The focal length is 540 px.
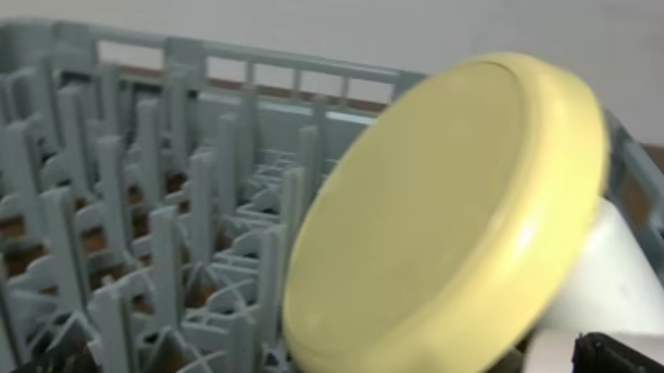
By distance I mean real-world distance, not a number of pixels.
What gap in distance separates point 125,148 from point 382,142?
24.9 cm

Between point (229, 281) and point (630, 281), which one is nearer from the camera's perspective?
point (630, 281)

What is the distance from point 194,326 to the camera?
0.950 ft

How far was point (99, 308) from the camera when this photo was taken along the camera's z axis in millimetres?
206

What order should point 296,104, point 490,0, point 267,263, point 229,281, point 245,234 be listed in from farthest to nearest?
point 490,0, point 296,104, point 245,234, point 229,281, point 267,263

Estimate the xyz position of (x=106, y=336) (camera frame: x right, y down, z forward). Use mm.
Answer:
(-90, 60, 213)

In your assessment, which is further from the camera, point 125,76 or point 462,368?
point 125,76

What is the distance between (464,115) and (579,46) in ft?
1.32

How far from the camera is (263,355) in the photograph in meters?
0.28

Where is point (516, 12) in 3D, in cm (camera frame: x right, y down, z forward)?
(19.1, -18.0, 54.9)

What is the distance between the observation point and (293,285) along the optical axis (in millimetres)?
271

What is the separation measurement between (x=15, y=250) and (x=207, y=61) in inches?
8.01

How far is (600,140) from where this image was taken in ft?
0.61

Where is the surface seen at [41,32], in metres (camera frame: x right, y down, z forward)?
(-0.241, -0.128, 0.437)

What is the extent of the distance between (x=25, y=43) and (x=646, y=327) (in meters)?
0.48

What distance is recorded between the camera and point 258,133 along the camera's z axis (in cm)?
45.4

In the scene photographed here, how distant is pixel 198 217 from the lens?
313 mm

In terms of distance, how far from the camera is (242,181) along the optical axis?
0.41 meters

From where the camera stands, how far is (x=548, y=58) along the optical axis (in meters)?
0.57

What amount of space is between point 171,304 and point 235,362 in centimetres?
8.1

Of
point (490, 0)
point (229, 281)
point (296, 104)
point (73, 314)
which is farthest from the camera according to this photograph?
point (490, 0)

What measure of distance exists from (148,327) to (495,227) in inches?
7.82

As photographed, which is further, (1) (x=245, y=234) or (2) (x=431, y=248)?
(1) (x=245, y=234)
